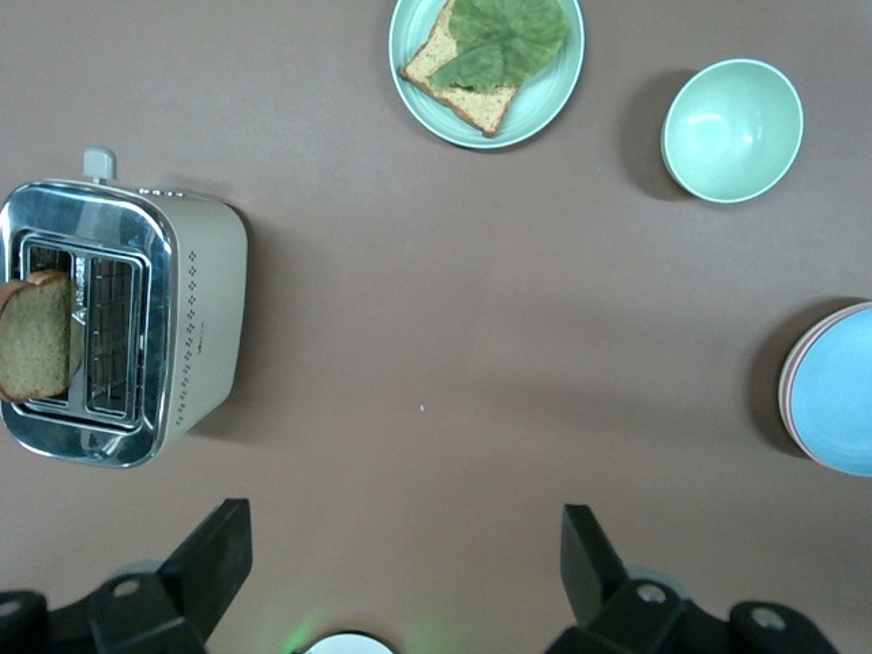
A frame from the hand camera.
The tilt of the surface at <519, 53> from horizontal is 6°.
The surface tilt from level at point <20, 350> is 81°.
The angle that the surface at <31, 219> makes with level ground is 3°.
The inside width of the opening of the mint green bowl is 5.0 in.
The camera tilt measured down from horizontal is 79°.
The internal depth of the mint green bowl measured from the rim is 1.2 in.
